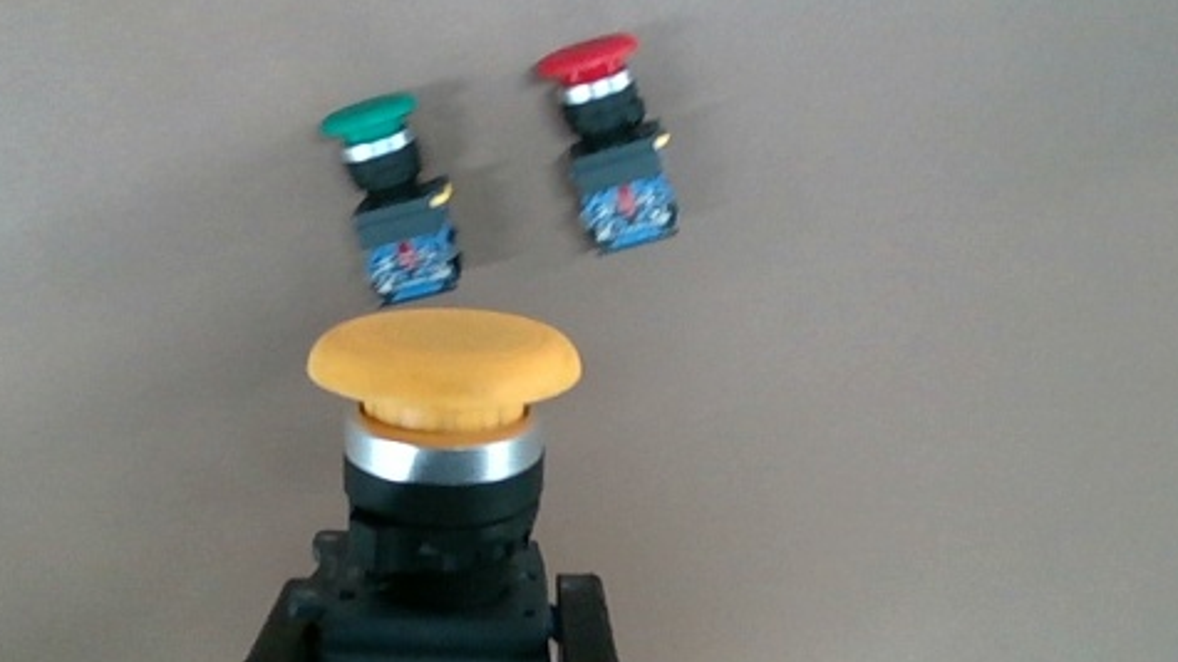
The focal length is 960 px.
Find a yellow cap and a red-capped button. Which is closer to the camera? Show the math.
Yellow cap: at (440, 370), depth ≈ 13.6 cm
Red-capped button: at (593, 60), depth ≈ 35.4 cm
Comparison: 13.6 < 35.4
Answer: yellow cap
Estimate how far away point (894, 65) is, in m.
0.375
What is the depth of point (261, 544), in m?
0.452
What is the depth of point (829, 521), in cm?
43.5
